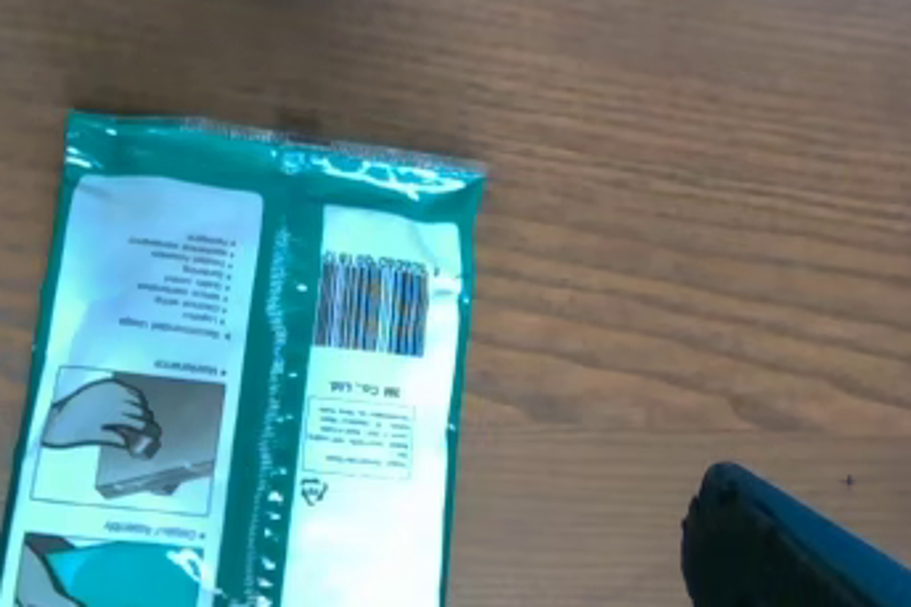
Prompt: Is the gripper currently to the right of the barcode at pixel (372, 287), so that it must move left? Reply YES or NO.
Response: NO

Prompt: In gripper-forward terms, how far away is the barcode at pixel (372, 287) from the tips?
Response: 167 mm or so.

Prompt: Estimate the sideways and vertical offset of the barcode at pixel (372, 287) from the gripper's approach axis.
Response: Go 12 mm to the right and 74 mm down.

